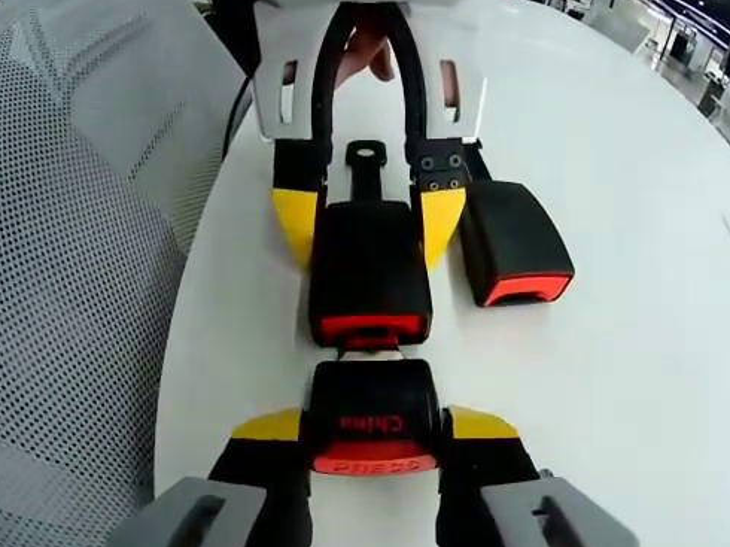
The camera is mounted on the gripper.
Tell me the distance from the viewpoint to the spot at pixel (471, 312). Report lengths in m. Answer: 0.153 m or so.
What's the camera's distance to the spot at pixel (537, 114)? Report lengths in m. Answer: Close to 0.263 m.
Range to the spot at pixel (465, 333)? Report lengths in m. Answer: Close to 0.147 m.
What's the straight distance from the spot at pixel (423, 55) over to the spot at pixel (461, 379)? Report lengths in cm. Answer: Looks like 14.0 cm.
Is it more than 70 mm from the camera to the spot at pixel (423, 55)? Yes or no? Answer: yes
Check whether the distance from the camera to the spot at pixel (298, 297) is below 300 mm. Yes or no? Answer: yes
